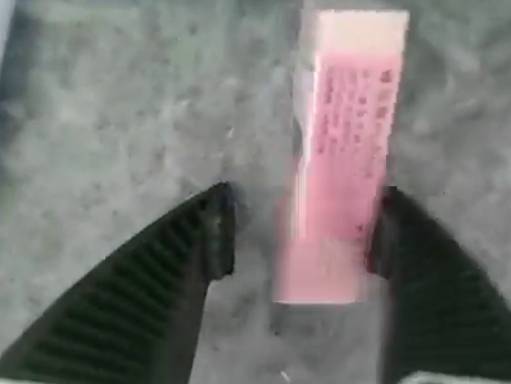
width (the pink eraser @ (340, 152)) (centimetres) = 1.7
